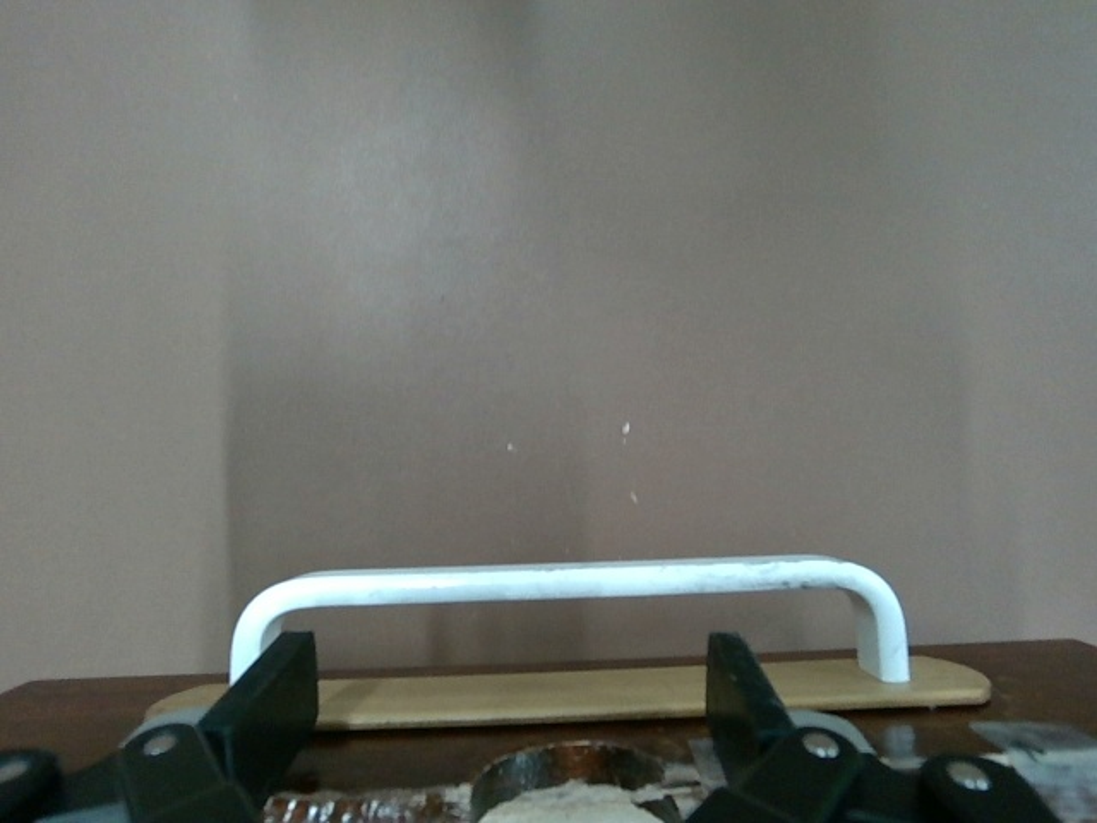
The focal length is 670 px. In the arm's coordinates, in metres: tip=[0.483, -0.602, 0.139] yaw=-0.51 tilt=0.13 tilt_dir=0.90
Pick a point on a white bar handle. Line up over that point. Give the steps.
White bar handle: at (564, 583)
Spot straight below the gripper: (526, 565)
Offset right in the image ≈ 0.013 m
Offset up in the image ≈ 0.019 m (measured parallel to the ground, though from here the point appears below the landing spot)
Image right, in the arm's axes = (cos(yaw), sin(yaw)) = (cos(-0.51), sin(-0.51)) = (0.873, -0.488)
Image up, in the arm's axes = (-sin(yaw), cos(yaw)) = (0.488, 0.873)
Move = offset right * image right + offset up * image up = 0.013 * (0.873, -0.488) + 0.019 * (0.488, 0.873) = (0.021, 0.010) m
New position = tip + move = (0.483, -0.602) + (0.021, 0.010) = (0.504, -0.592) m
Length of the move = sqrt(0.021^2 + 0.010^2) = 0.023 m
Lined up before moving (within 0.02 m)? 0.023 >= 0.02, so no
